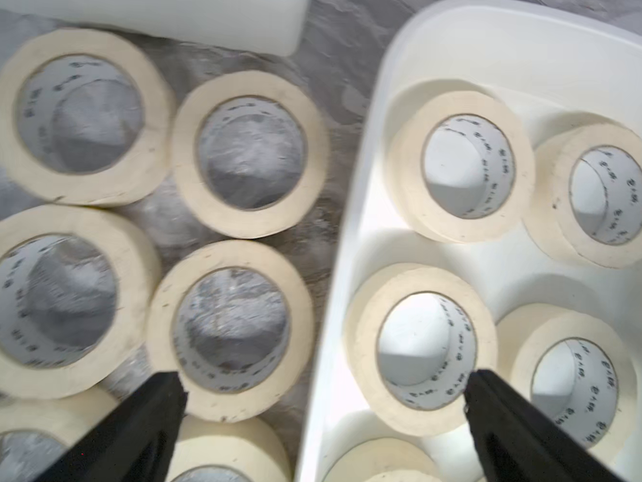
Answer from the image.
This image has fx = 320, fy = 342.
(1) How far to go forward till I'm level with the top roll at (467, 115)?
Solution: Close to 20.5 centimeters.
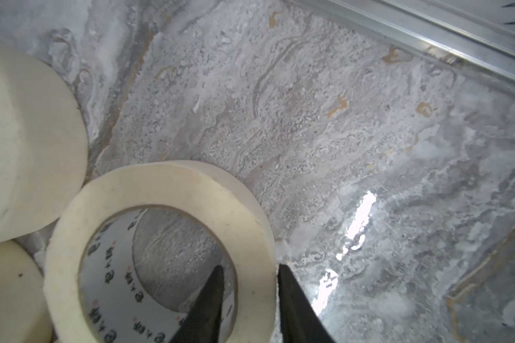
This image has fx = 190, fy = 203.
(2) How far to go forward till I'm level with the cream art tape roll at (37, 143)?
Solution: Close to 3.4 centimeters.
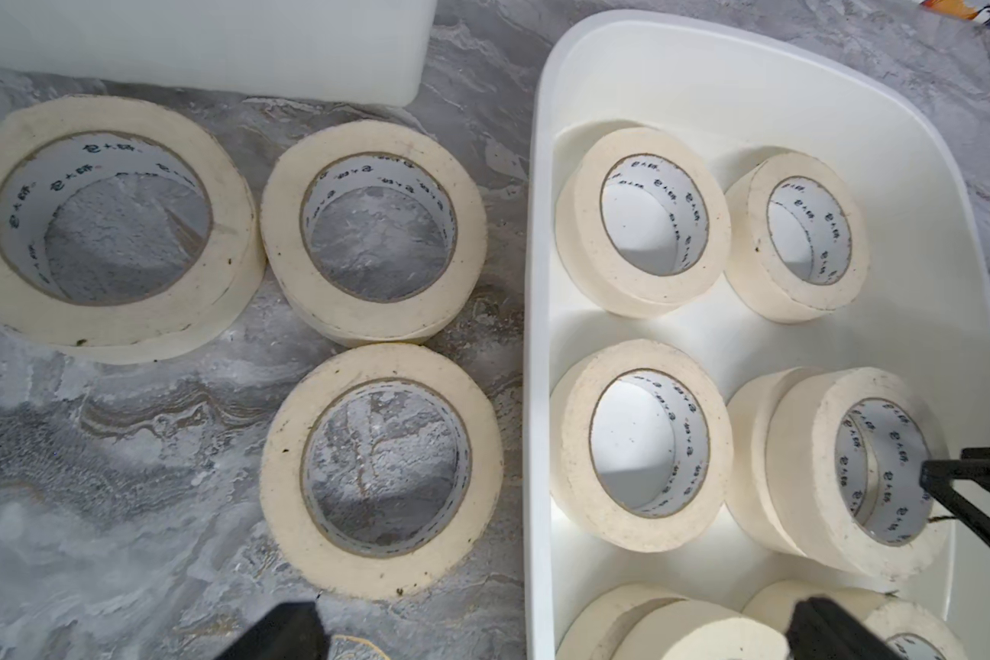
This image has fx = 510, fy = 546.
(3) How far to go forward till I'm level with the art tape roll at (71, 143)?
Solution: Close to 18.8 centimeters.
